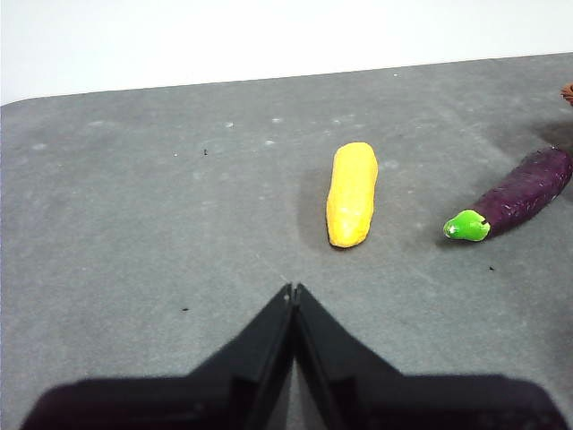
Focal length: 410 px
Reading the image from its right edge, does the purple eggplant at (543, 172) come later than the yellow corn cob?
no

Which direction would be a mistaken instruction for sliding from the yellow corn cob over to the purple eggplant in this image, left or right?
left

